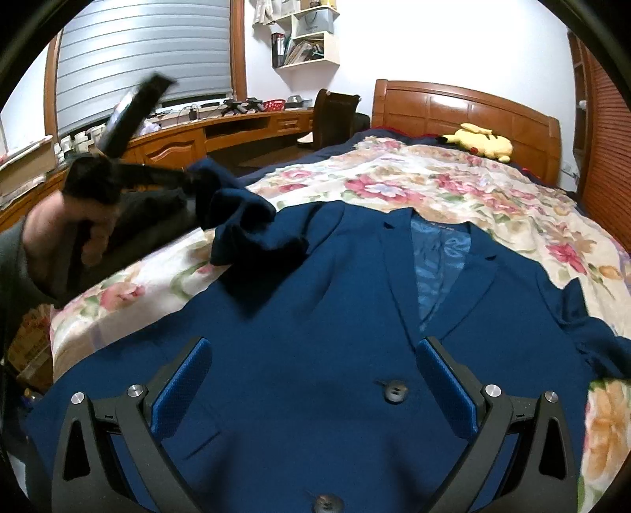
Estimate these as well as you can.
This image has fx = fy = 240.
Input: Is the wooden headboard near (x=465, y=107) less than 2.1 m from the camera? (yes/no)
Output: yes
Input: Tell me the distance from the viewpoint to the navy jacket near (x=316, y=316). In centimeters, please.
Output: 24.0 cm
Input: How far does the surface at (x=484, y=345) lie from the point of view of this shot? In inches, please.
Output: 7.6 in
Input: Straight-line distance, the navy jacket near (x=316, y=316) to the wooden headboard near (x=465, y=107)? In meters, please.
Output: 1.716 m
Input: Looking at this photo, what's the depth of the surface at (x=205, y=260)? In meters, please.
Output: 0.350 m
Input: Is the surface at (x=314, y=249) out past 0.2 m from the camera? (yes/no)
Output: yes
